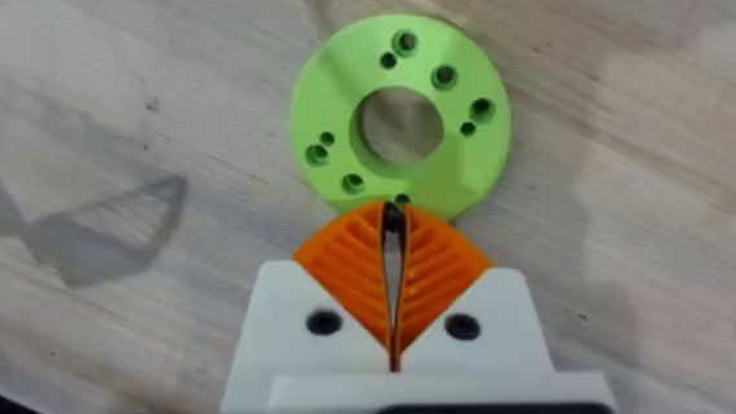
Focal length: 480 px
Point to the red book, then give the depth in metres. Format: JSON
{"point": null, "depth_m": null}

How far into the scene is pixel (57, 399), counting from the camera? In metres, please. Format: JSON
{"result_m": 0.33}

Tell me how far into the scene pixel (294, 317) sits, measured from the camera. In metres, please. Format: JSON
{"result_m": 0.15}

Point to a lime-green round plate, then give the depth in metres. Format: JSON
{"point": [401, 130], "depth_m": 0.21}

